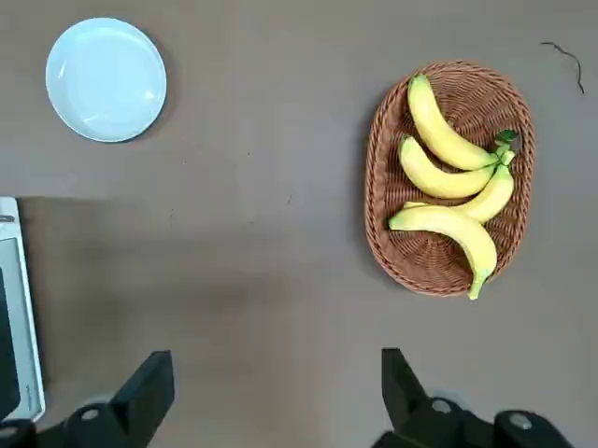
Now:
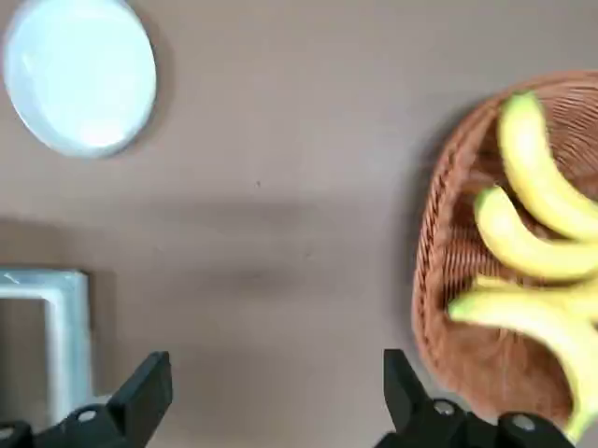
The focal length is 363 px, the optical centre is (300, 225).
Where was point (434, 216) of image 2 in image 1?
[373, 161]
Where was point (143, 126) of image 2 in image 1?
[157, 116]
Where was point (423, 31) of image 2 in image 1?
[355, 38]
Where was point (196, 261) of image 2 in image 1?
[206, 217]
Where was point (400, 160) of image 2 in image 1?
[348, 128]
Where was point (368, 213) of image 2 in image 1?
[330, 168]
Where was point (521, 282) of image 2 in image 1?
[436, 204]
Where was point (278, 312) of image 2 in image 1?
[271, 248]
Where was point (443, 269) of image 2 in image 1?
[384, 201]
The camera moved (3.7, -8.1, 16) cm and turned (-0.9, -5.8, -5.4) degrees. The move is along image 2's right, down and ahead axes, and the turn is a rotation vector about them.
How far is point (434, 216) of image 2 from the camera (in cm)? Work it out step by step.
In image 1: (373, 161)
Lens distortion: small
With the camera's turn undone = (373, 161) rotated by (0.9, 5.8, 5.4) degrees = (419, 162)
Disparity in y = 162 - 216 = -54 px
Pixels from centre = 162 - 225 = -63 px
Depth = (focal length * move down - pixels from centre * move ahead) / disparity = (363 * (-8.1) - (-63) * 16) / (-54) = (-2940.3 - (-1008)) / (-54) = -1932.3 / (-54) = 35.8 cm
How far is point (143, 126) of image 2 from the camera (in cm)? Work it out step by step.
In image 1: (157, 116)
Lens distortion: small
With the camera's turn undone = (157, 116) rotated by (0.9, 5.8, 5.4) degrees = (208, 102)
Disparity in x = 208 - 143 = 65 px
Pixels from centre = 208 - 300 = -92 px
Depth = (focal length * move right - pixels from centre * move ahead) / disparity = (363 * 3.7 - (-92) * 16) / 65 = (1343.1 - (-1472)) / 65 = 2815.1 / 65 = 43.3 cm
